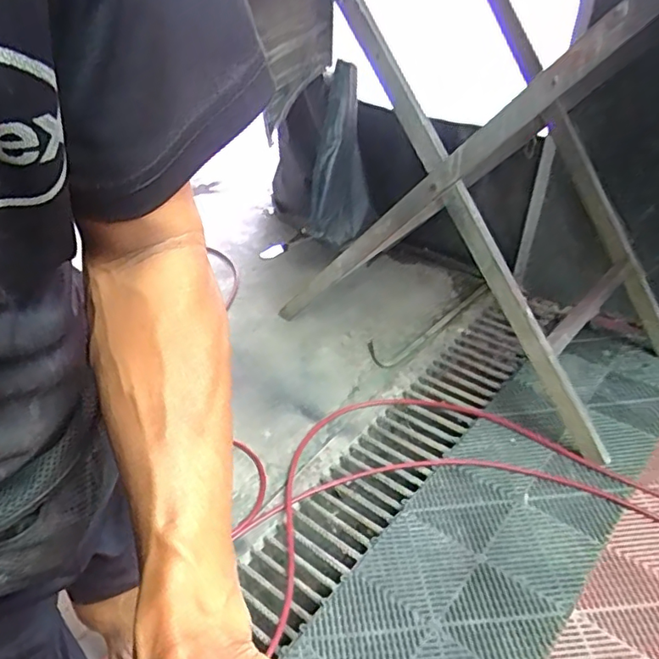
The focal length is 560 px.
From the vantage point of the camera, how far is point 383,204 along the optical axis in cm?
208.0

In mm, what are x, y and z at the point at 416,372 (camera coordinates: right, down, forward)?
(263, 140, 1744)

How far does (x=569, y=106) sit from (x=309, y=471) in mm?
1219

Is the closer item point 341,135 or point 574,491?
point 574,491

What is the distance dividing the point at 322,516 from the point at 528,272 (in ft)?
3.80

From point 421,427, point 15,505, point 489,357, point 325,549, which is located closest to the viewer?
point 15,505

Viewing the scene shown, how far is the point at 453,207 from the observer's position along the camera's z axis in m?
1.33

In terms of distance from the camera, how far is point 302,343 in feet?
5.92

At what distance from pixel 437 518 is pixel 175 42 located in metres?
1.25

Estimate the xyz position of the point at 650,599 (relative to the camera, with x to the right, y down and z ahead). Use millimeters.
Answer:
(671, 571, 1184)

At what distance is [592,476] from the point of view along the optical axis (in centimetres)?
141.1

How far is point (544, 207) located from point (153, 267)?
5.763 ft

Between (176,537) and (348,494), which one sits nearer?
(176,537)

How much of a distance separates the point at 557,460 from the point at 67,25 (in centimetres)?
148.7

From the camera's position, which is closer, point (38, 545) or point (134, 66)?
point (134, 66)

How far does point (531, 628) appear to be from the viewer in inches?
44.10

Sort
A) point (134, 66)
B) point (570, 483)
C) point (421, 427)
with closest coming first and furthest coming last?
1. point (134, 66)
2. point (570, 483)
3. point (421, 427)

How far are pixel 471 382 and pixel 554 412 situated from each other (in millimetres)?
271

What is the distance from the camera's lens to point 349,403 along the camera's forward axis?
1632mm

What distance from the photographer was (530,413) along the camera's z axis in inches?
61.24

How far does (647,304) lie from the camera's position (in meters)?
1.72

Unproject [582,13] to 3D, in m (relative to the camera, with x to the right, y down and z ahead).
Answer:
(0.669, -0.832, 1.692)

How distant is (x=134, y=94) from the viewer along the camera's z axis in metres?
0.26
